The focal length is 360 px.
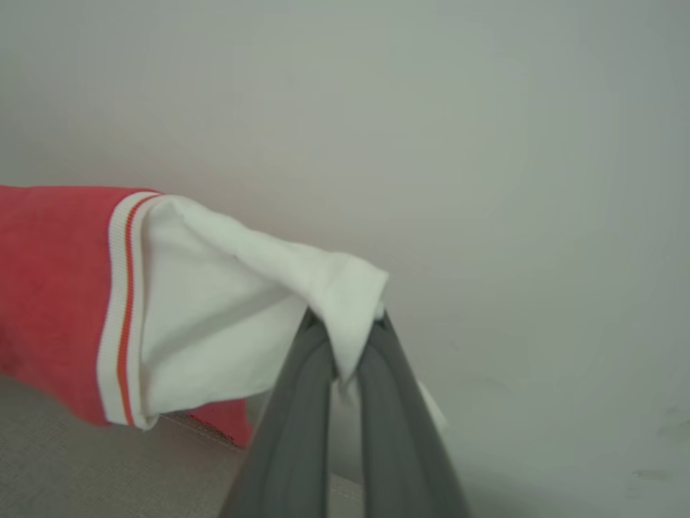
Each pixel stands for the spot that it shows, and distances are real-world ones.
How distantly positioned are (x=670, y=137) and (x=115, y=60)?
1.298 ft

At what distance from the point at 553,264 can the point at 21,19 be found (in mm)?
475

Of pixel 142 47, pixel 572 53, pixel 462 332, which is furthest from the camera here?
pixel 462 332

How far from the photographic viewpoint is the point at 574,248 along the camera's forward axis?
0.840 ft

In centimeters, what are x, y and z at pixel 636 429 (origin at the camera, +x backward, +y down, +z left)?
(-33.0, 16.4, -28.0)

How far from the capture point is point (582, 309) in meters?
0.280

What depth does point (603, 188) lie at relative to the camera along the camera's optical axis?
0.230m

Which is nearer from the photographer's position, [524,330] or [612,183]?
[612,183]

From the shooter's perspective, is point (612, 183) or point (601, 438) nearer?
point (612, 183)

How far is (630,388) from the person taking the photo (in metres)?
0.308

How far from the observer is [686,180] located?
21.4cm

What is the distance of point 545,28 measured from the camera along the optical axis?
195 mm

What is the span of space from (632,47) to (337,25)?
0.173m

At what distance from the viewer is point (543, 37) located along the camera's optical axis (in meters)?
0.198

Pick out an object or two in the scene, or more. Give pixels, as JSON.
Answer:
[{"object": "garment", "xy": [35, 273]}]

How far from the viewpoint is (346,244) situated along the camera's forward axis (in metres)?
0.302

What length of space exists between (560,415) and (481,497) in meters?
0.189

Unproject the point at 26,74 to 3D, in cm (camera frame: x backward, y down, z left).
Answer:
(-29.4, -16.5, 28.6)
